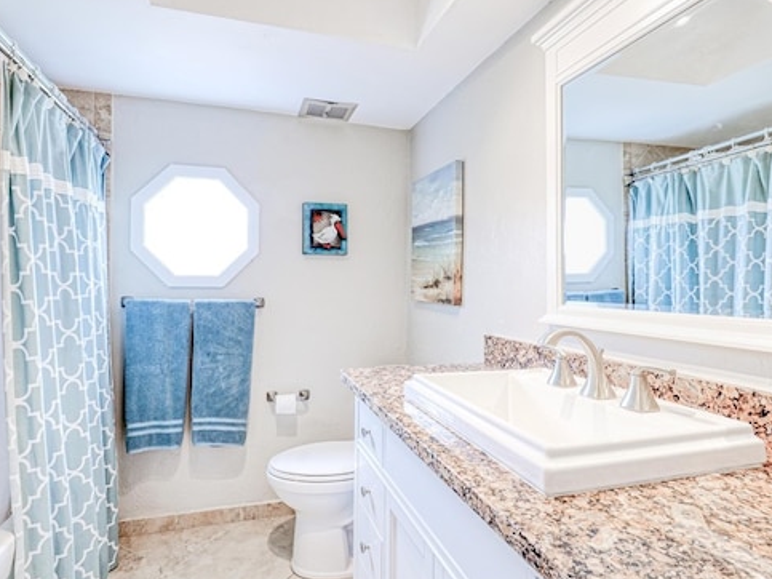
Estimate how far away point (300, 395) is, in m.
2.407
